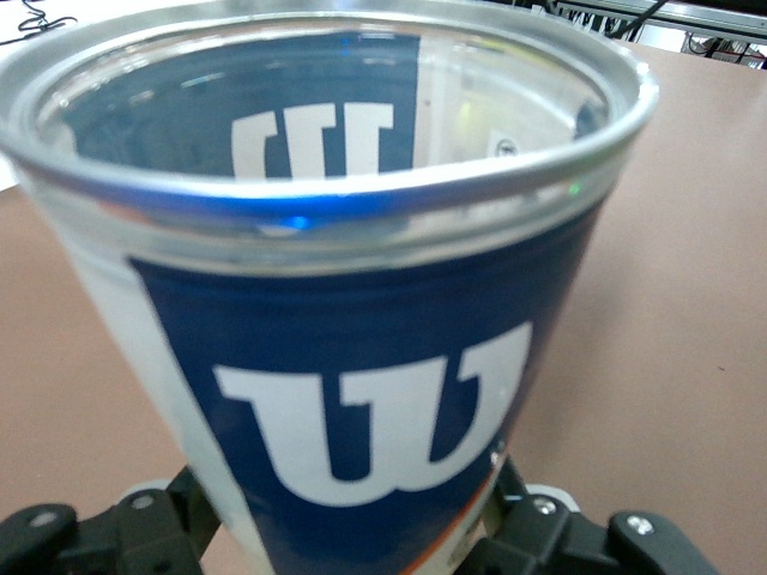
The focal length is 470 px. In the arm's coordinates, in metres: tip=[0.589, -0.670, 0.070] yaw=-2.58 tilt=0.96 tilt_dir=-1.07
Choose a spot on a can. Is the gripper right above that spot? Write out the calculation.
Can: at (320, 209)
Spot straight below the gripper: (353, 549)
Offset right in the image ≈ -0.008 m
Offset up in the image ≈ -0.028 m (measured in the arm's xy plane; from this camera angle, the point appears above the landing spot)
Image right, in the arm's axes = (cos(yaw), sin(yaw)) = (cos(-2.58), sin(-2.58)) = (-0.846, -0.533)
Image up, in the arm's axes = (-sin(yaw), cos(yaw)) = (0.533, -0.846)
Move = offset right · image right + offset up · image up = -0.008 · (-0.846, -0.533) + (-0.028) · (0.533, -0.846) = (-0.008, 0.028) m
Target = tip + move = (0.589, -0.670) + (-0.008, 0.028) = (0.581, -0.642) m
Length of the move = √((-0.008)² + 0.028²) = 0.029 m
Lined up (within 0.02 m)? 0.029 ≥ 0.02, so no
